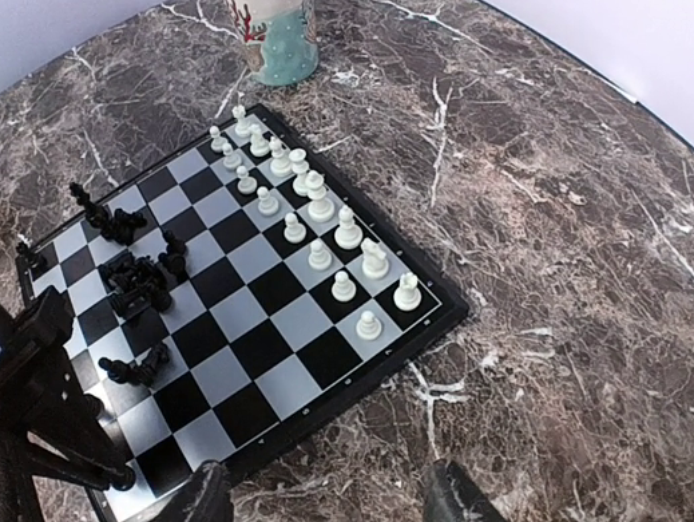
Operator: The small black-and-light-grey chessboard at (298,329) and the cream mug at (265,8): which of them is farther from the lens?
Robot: That would be the cream mug.
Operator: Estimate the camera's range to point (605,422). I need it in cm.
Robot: Estimated at 25.9 centimeters.
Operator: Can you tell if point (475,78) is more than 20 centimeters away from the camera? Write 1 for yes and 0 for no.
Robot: 1
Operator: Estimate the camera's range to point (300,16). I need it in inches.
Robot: It's roughly 15.5 inches from the lens.
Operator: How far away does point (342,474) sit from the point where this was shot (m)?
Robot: Roughly 0.262 meters.
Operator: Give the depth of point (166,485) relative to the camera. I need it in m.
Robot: It's 0.247 meters away.
